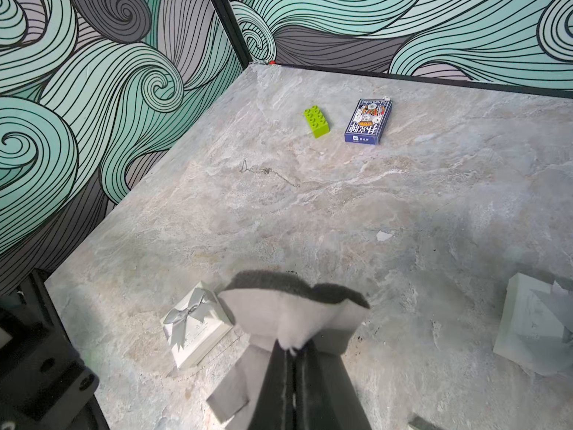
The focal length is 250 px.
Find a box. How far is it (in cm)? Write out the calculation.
Location: (370, 116)
Endpoints: (353, 114), (384, 126)
Apparent span = √((384 − 353)² + (126 − 114)²) = 33 px
Physical span ≈ 6.2 cm
Depth = focal length × physical span ÷ apparent span = 250 × 6.2 ÷ 33 = 47.0 cm
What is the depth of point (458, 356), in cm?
26.0
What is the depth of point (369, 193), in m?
0.39
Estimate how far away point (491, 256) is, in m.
0.30
